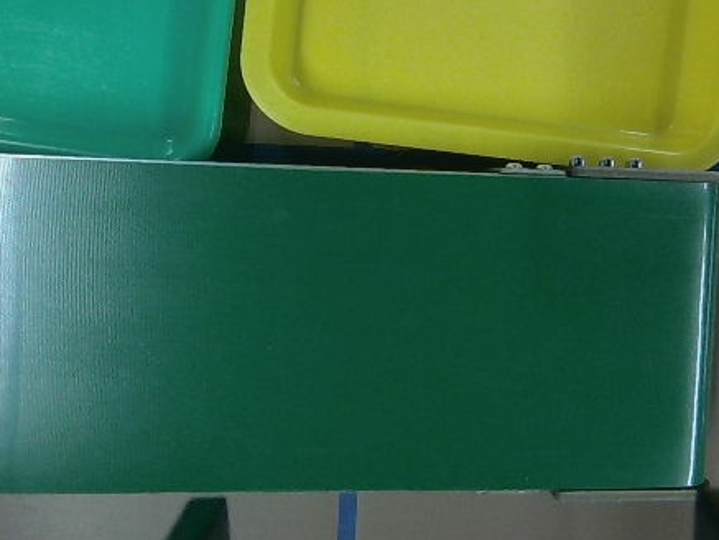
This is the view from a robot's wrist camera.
Input: Based on this photo, what's the distance between the surface at <528, 140> and the surface at <500, 158>? Reply in plain English.
Output: About 2.2 cm apart.
Input: Can you tell how far the surface at <492, 335> is from the camera? Reply in plain English.
Output: The depth is 35.5 cm.
Input: Estimate how far from the lens the surface at <374, 239> is. Reply in plain English.
Output: It's 34.8 cm away.
